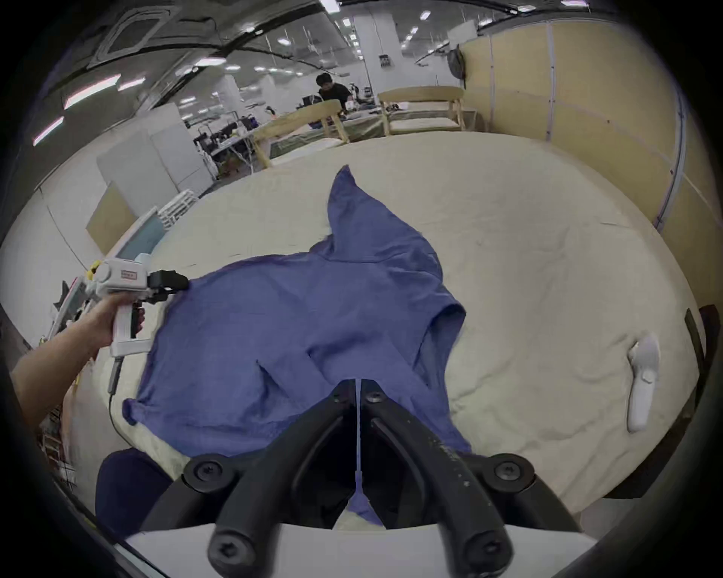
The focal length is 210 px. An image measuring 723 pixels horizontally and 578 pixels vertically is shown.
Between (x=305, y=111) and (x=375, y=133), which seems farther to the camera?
(x=375, y=133)

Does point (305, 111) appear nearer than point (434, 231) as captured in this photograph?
No

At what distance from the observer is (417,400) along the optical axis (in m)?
0.18

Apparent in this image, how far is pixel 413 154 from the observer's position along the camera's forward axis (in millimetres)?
580

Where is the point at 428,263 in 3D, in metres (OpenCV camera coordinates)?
(0.089, -0.034, 0.276)

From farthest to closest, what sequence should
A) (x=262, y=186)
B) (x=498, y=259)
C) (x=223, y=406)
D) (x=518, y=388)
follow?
(x=262, y=186)
(x=498, y=259)
(x=223, y=406)
(x=518, y=388)

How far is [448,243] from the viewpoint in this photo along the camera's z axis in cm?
30.3

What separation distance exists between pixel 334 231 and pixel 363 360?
0.747ft

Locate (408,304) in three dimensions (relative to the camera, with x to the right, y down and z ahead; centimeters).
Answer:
(5.5, 1.8, 24.4)

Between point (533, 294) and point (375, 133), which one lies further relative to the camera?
point (375, 133)

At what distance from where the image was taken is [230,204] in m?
0.68

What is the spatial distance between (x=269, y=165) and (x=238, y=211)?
627mm

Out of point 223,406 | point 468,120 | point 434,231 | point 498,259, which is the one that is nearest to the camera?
point 223,406

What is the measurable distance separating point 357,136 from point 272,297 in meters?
1.87

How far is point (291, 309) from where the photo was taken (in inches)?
11.17

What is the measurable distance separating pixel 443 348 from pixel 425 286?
0.08m

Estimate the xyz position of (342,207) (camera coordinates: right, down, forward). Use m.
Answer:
(-0.037, -0.156, 0.388)

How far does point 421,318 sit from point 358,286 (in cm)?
9.3

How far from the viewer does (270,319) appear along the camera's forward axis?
0.28 m

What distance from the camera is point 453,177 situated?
1.438ft

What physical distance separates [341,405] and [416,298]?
18.2 cm

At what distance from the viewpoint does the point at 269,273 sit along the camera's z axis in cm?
33.5

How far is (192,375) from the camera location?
9.76 inches
